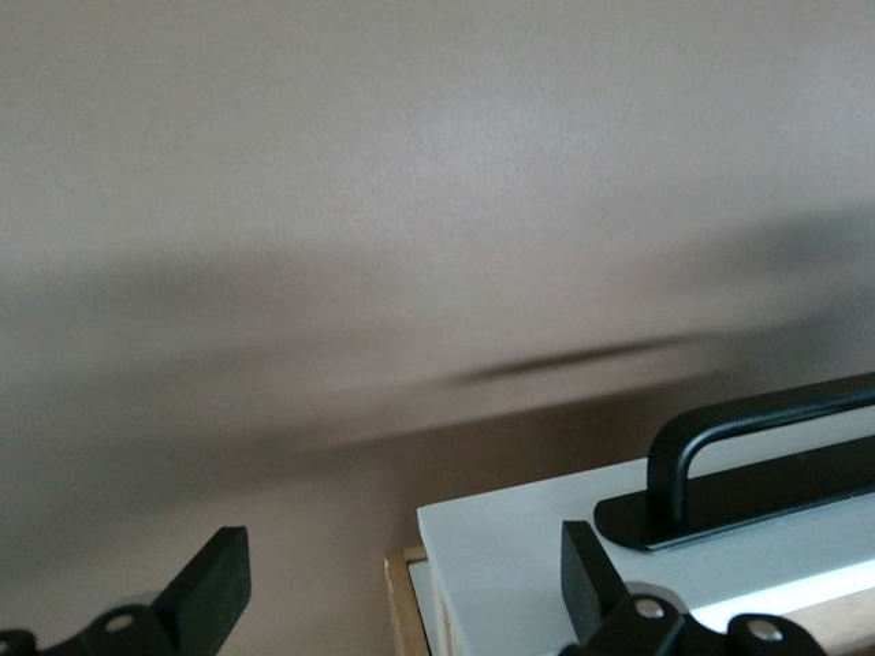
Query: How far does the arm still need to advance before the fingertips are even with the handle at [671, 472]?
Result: About 1.4 centimeters
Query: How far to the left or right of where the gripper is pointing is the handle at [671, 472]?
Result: 8.7 centimeters right
